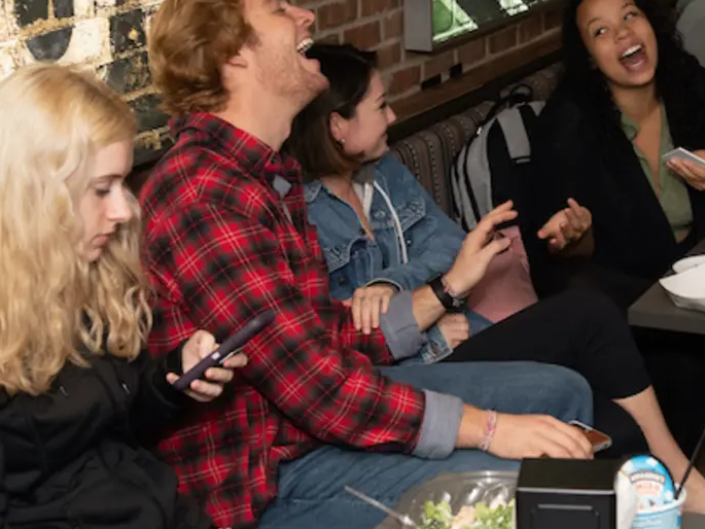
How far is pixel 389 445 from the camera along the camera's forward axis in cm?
268

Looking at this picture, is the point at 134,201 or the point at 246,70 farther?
the point at 246,70

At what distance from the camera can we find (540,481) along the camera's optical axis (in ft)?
5.52

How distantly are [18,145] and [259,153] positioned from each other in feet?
2.16

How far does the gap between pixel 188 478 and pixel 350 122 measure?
0.92m

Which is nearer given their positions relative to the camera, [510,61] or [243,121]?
[243,121]

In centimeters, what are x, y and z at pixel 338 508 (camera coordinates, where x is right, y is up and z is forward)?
(-2, -42, 263)

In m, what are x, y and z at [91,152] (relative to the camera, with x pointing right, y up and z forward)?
(-0.38, 0.16, 2.23)

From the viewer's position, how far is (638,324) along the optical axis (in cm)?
296

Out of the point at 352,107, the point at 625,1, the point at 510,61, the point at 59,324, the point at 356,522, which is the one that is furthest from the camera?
the point at 510,61

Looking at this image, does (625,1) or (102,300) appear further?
(625,1)

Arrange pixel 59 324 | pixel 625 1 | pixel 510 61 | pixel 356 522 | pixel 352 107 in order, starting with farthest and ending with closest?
pixel 510 61 → pixel 625 1 → pixel 352 107 → pixel 356 522 → pixel 59 324

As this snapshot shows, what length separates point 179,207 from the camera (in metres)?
2.65

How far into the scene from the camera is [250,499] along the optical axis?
2.64m

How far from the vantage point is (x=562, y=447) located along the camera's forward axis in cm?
262

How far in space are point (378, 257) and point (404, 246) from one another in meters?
0.11

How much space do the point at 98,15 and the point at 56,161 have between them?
2.71 feet

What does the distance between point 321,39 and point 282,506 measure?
1497 mm

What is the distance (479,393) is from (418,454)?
0.37 metres

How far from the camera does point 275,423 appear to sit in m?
2.72

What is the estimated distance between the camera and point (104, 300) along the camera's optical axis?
7.64 feet

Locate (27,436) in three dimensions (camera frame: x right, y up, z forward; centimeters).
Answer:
(-46, -24, 219)

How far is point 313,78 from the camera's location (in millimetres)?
2913
